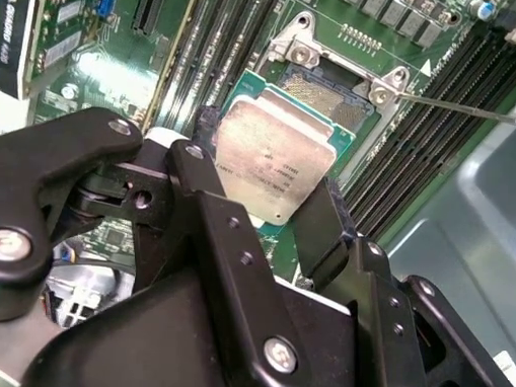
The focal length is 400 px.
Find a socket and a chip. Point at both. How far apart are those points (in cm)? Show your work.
Socket: pixel (326, 91), depth ≈ 20.4 cm
Chip: pixel (277, 162), depth ≈ 14.6 cm
Difference in the image plane ≈ 5.4 cm
Depth difference = 20.4 - 14.6 = 5.8 cm
Distance = sqrt(difference in the image plane^2 + depth difference^2) = sqrt(5.4^2 + 5.8^2) = 7.9 cm
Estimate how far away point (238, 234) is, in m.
0.088
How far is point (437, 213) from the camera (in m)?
0.234
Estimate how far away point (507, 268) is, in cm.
18.0
